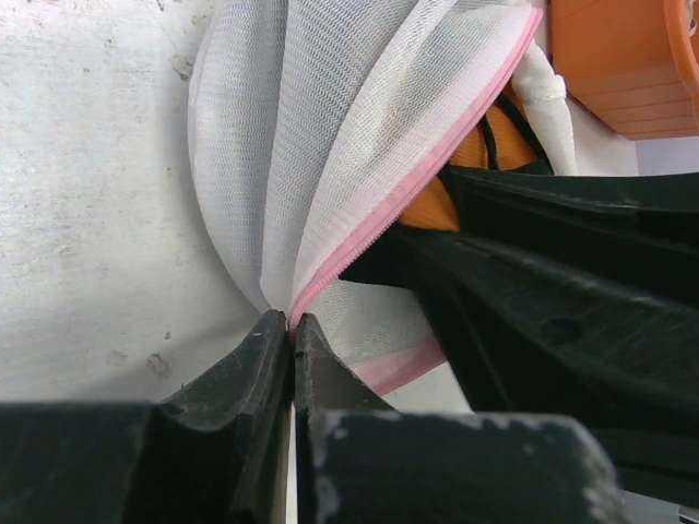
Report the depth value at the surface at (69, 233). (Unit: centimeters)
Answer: Approximately 15.5 cm.
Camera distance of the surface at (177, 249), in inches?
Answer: The depth is 7.2 in.
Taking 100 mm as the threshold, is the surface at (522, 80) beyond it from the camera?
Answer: Yes
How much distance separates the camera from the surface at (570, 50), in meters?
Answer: 0.442 m from the camera.
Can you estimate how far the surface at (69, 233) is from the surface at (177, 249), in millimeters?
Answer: 40 mm or so.
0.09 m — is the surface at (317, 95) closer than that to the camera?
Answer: No
